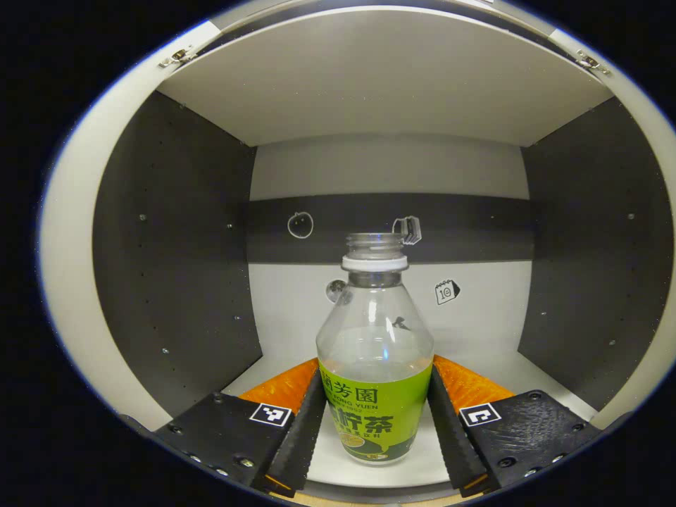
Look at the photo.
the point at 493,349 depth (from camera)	29.6 cm
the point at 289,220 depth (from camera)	33.8 cm
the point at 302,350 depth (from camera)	35.4 cm
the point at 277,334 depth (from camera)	35.9 cm
